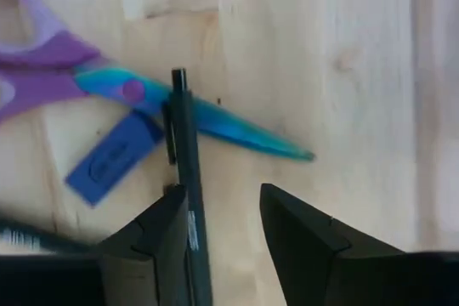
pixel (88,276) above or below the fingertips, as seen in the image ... below
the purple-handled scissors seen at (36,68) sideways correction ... 3 in to the left
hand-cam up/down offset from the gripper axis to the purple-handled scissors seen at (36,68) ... 2 in up
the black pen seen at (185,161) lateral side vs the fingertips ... left
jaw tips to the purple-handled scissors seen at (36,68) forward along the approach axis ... 1 in
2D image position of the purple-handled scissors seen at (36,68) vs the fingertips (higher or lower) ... higher
